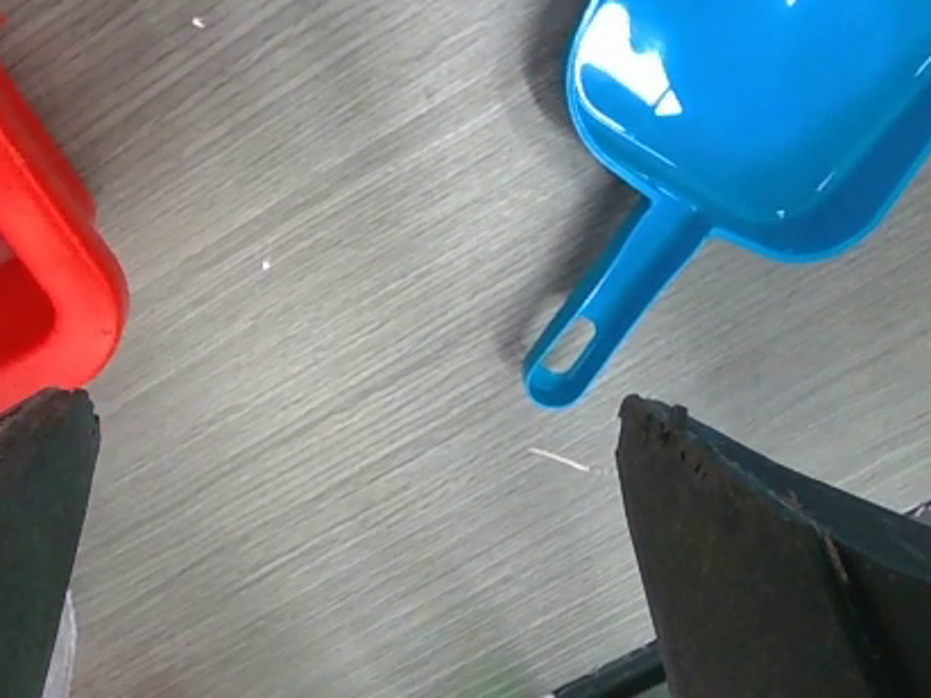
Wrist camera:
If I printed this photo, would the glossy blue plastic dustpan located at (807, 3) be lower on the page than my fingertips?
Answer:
no
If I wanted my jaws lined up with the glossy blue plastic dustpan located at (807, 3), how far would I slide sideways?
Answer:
right by 13cm
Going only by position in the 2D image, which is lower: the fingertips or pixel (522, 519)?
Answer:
pixel (522, 519)
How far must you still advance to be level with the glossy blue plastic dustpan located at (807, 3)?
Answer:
around 15cm
